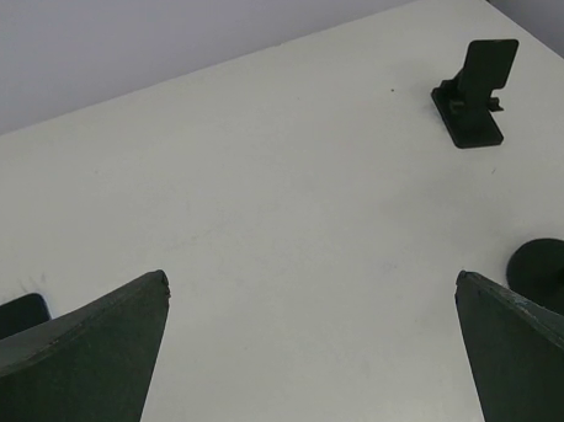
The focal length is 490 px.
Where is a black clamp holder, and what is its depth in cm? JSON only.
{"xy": [466, 102], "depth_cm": 63.8}
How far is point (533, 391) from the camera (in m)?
0.097
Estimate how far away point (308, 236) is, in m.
0.548
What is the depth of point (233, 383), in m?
0.453
